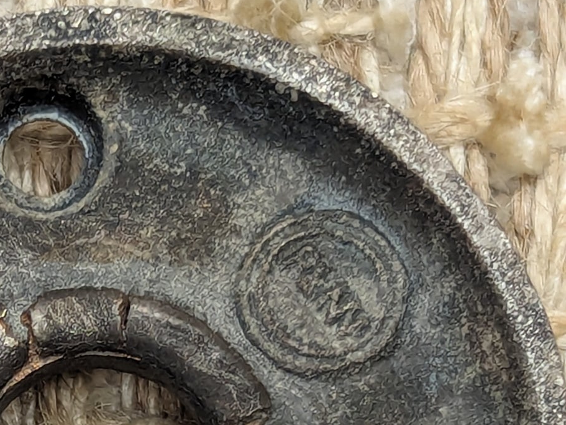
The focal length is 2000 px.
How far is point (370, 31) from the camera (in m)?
0.131
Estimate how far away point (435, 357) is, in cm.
12.2
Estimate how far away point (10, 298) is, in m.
0.122
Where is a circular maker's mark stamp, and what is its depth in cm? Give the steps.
Position in the image: (322, 292)
Opposite edges: (243, 325), (399, 260)
Size in pixels = √((399 - 243)² + (325 - 260)²) = 169 px
Physical size ≈ 1.0 cm
Depth = focal length × physical size / size in pixels = 2000 × 1.0 / 169 = 11.8 cm
